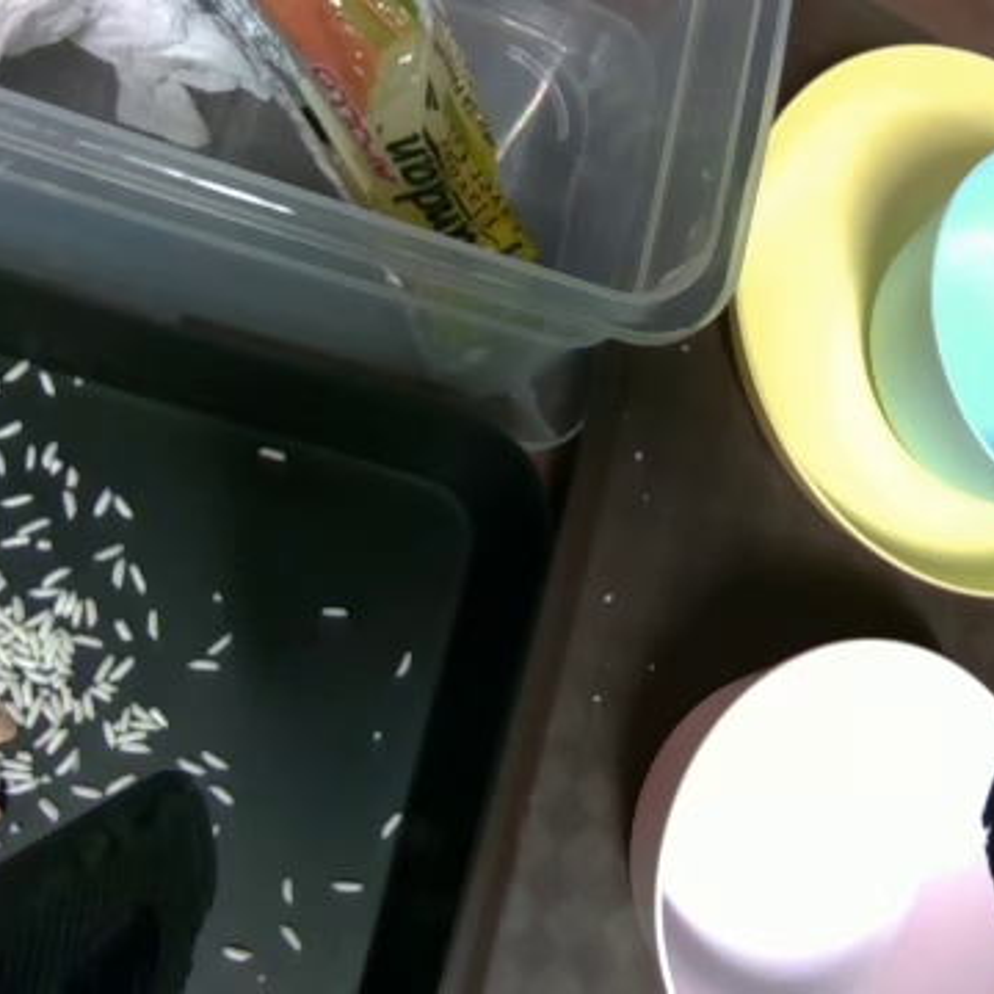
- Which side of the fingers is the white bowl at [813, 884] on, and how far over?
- 65 mm right
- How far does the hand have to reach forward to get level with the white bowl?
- 116 mm
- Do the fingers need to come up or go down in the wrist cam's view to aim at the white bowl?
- down
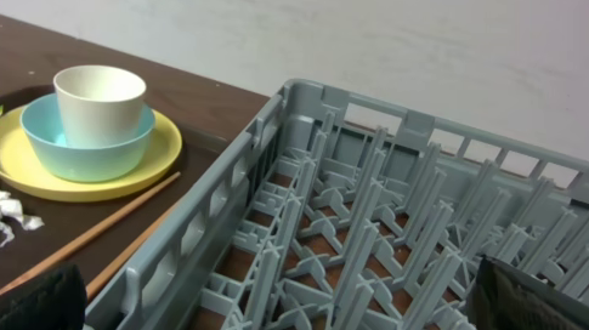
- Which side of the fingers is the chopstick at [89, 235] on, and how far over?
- 144 mm left
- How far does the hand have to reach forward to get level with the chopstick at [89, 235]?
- 180 mm
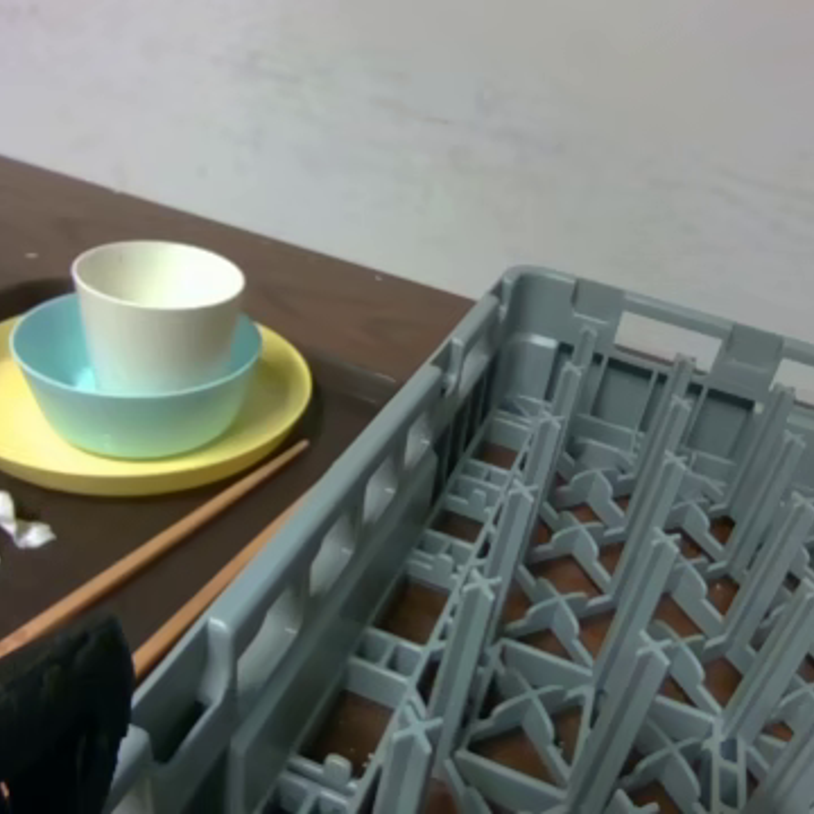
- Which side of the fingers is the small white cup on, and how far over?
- 141 mm left
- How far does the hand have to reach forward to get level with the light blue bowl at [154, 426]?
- 240 mm
